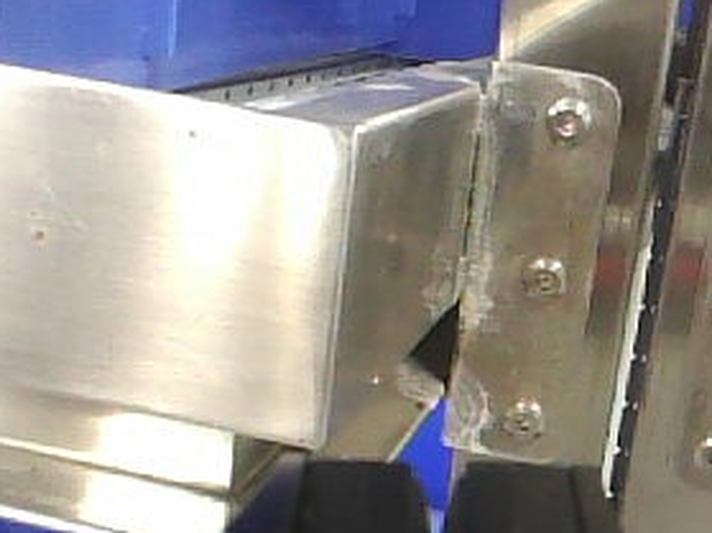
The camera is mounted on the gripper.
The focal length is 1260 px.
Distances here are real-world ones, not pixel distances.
Point (62,496) is how far from point (190,274)?
It's about 2.6 inches.

is point (350,335) more distant from the lens than point (621,383)
(Y/N)
N.

What's the z-distance of point (62,496) from the camera?
Somewhere near 11.0 inches.

